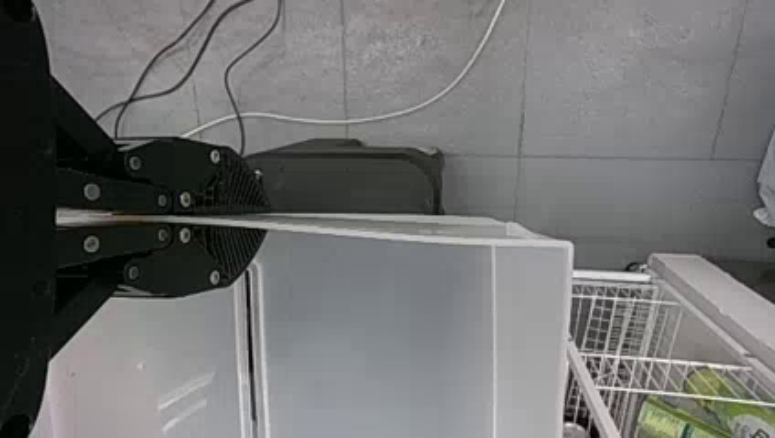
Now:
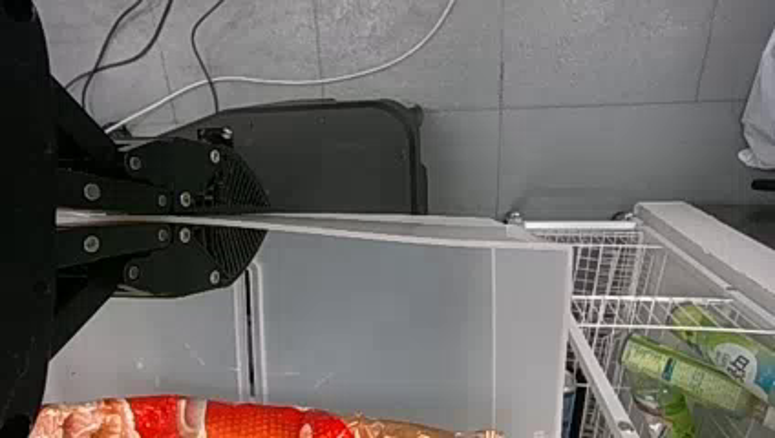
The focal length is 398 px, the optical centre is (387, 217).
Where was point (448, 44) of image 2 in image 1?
[471, 93]
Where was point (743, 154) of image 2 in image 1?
[758, 212]
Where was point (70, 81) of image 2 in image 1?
[106, 109]
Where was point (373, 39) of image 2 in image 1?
[399, 84]
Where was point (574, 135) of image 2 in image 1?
[591, 186]
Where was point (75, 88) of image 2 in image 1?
[110, 116]
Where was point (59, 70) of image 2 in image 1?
[97, 99]
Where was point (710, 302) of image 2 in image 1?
[727, 368]
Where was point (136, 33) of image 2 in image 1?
[172, 68]
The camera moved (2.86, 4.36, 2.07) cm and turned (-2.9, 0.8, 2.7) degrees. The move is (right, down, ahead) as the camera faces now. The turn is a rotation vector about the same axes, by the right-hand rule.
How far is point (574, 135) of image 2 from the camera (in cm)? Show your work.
Match in image 1: (591, 186)
Lens distortion: small
With the camera's turn undone = (591, 186) rotated by (2.9, -0.8, -2.7) degrees = (583, 156)
Shift in y = 156 - 135 = 21 px
Pixels from centre = 156 - 217 = -61 px
Depth = (focal length * move down - pixels from centre * move ahead) / shift = (398 * 4.36 - (-61) * 2.07) / 21 = (1735.28 - (-126.27)) / 21 = 1861.55 / 21 = 88.6 cm
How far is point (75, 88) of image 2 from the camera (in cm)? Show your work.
Match in image 1: (110, 116)
Lens distortion: small
With the camera's turn undone = (110, 116) rotated by (2.9, -0.8, -2.7) degrees = (93, 107)
Shift in y = 107 - 88 = 19 px
Pixels from centre = 107 - 217 = -110 px
Depth = (focal length * move down - pixels from centre * move ahead) / shift = (398 * 4.36 - (-110) * 2.07) / 19 = (1735.28 - (-227.7)) / 19 = 1962.98 / 19 = 103.3 cm
